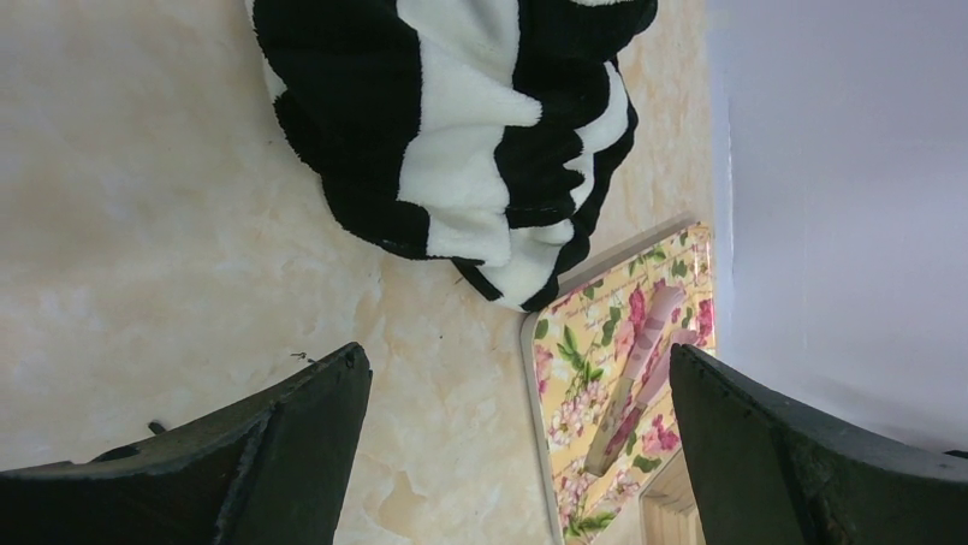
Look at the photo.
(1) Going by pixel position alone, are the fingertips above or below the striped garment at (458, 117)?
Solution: The fingertips appear below the striped garment at (458, 117) in the image.
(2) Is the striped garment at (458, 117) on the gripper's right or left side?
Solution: Going by the photo, left.
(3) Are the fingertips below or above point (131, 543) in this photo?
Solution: In the photo, the fingertips are above point (131, 543).
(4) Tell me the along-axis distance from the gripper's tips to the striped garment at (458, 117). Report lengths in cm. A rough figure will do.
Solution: Approximately 11 centimeters.
